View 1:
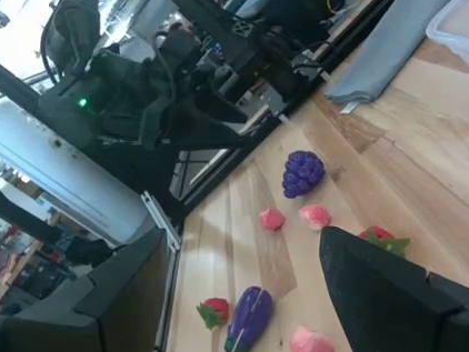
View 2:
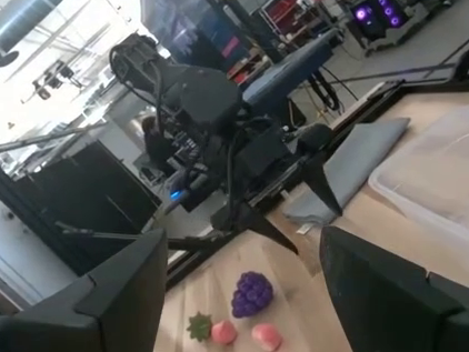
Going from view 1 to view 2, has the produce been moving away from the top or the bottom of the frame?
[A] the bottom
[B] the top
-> B
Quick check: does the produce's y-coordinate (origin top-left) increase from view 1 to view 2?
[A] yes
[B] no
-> A
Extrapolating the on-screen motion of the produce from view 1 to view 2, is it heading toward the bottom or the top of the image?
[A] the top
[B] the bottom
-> B
